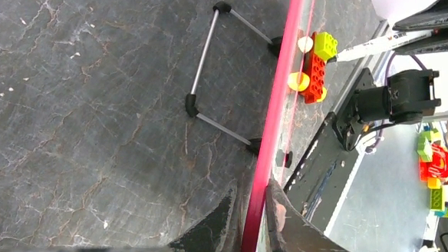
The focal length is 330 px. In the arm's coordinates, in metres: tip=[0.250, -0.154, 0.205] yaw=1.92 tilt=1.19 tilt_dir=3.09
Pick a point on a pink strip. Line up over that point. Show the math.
Pink strip: pixel (287, 52)
Spot straight below the gripper: (97, 190)
Error right in the picture ≈ 0.006 m
Error up in the picture ≈ 0.060 m
Picture right, in the arm's axes = (cos(yaw), sin(yaw)) = (cos(1.92), sin(1.92)) = (-0.342, 0.940)
Picture up, in the arm's axes = (-sin(yaw), cos(yaw)) = (-0.940, -0.342)
Move = error right × picture right + error up × picture up = 0.006 × (-0.342, 0.940) + 0.060 × (-0.940, -0.342) = (-0.058, -0.015) m
Goal = tip + move = (0.250, -0.154) + (-0.058, -0.015) = (0.192, -0.169) m
Length of the move = √((-0.058)² + (-0.015)²) = 0.060 m
Lined up before moving (within 0.02 m)? 0.060 ≥ 0.02, so no
